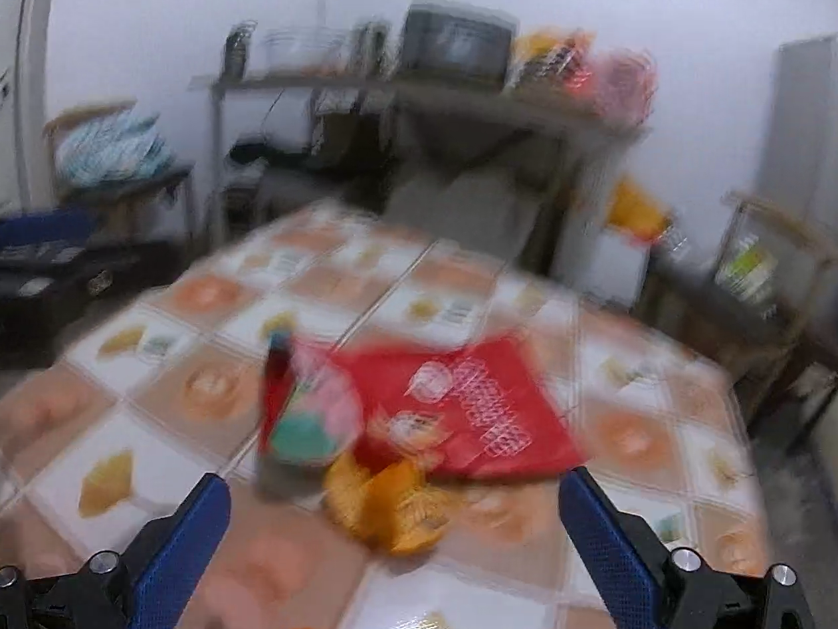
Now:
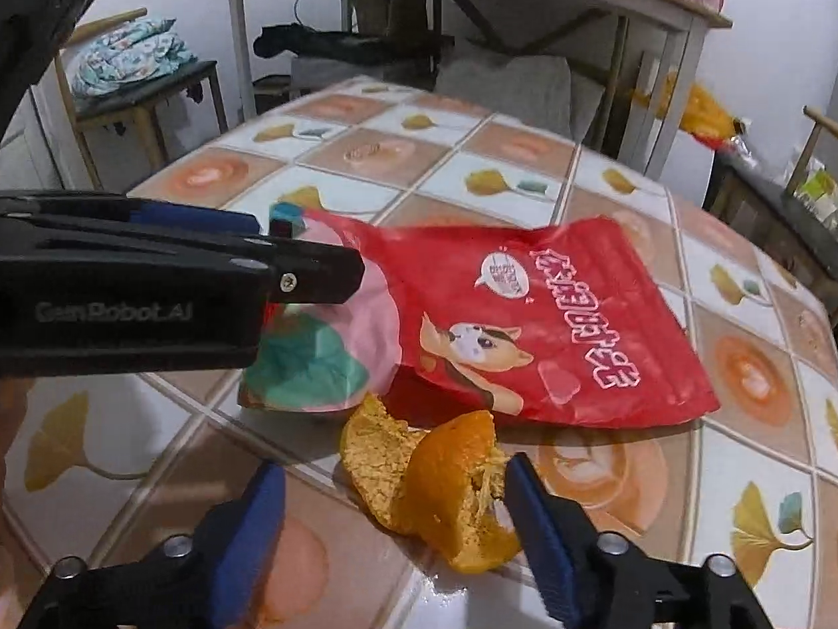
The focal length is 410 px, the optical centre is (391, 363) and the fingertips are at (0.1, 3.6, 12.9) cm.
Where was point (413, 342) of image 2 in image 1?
[367, 425]
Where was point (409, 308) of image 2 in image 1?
[363, 404]
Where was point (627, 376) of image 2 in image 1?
[515, 444]
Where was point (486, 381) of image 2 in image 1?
[415, 450]
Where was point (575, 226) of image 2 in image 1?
[484, 345]
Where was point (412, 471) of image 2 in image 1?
[369, 493]
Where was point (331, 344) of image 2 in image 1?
[317, 425]
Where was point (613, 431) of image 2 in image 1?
[504, 480]
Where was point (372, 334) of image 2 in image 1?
[341, 419]
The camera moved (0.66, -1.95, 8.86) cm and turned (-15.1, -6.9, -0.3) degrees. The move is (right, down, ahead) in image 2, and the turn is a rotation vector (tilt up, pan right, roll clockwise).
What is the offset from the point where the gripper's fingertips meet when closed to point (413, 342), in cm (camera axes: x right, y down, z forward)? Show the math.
Match in image 1: (367, 425)
Lens distortion: small
Without the rotation = (367, 425) rotated by (15.1, 6.9, 0.3) degrees = (417, 316)
Disparity in y = 316 - 342 = -26 px
Pixels from centre = 316 - 363 = -47 px
Depth = (focal length × move down - pixels from centre × move ahead) / disparity = (410 × (-1.95) - (-47) × 8.86) / (-26) = (-799.5 - (-416.42)) / (-26) = -383.08 / (-26) = 14.7 cm
Right of the camera = (x - centre x) × depth / focal length = (413 - 391) × 14.7 / 410 = 0.8 cm
Down from the camera = (y - centre y) × depth / focal length = (342 - 363) × 14.7 / 410 = -0.8 cm
Offset = (right, down, depth) - fingertips = (0.8, -0.8, 14.7) - (0.1, 3.6, 12.9) = (0.7, -4.4, 1.8) cm
If I closed now, would that point be between the fingertips? no
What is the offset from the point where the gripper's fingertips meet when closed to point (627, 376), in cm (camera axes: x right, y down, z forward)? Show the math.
Match in image 1: (515, 444)
Lens distortion: too large to triangulate
Depth by eye ≈ 16.2 cm
Right of the camera ≈ 10.6 cm
Down from the camera ≈ 0.5 cm
Offset = (right, down, depth) - fingertips = (10.6, 0.5, 16.2) - (0.1, 3.6, 12.9) = (10.5, -3.1, 3.3) cm
If I closed now, would that point be between the fingertips? no
